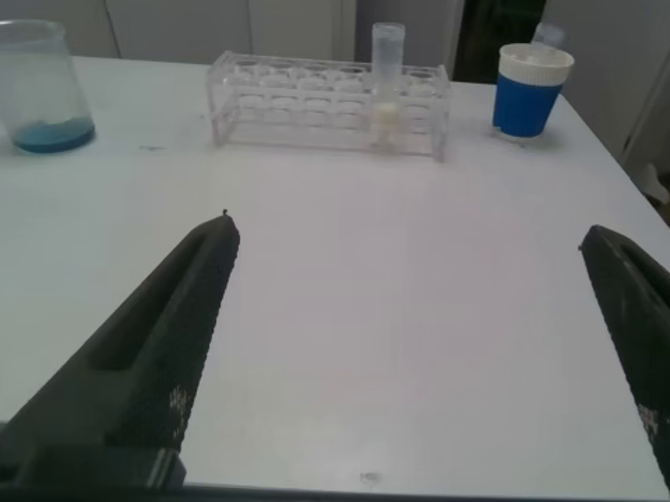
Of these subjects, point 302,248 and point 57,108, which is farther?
point 57,108

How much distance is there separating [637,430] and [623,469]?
0.092 feet

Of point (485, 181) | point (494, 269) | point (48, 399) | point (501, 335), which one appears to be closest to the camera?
point (48, 399)

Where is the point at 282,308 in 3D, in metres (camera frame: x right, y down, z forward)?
(-0.034, 0.039, 0.307)

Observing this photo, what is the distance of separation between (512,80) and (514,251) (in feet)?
0.71

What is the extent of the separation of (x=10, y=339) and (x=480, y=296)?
0.988ft

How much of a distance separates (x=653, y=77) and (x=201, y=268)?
5.589 feet

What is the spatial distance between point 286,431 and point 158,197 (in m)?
0.26

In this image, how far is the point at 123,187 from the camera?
421mm

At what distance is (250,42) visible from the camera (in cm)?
134.7

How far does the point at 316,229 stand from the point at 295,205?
38 millimetres

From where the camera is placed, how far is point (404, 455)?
22.8cm

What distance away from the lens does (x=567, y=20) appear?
1333 millimetres

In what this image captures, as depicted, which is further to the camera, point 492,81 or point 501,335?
point 492,81

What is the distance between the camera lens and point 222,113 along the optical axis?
478mm

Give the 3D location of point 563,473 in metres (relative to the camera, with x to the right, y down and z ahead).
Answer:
(0.116, 0.113, 0.218)

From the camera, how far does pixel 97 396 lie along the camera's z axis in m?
0.07

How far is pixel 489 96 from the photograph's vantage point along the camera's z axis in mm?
606

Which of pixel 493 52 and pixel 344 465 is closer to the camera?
pixel 344 465

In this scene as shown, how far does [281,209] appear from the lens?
0.40 meters

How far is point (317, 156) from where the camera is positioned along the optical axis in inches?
18.51

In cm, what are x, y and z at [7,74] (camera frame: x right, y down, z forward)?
(-27.9, -15.1, 41.0)

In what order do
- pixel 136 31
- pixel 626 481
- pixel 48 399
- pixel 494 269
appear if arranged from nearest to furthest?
pixel 48 399, pixel 626 481, pixel 494 269, pixel 136 31
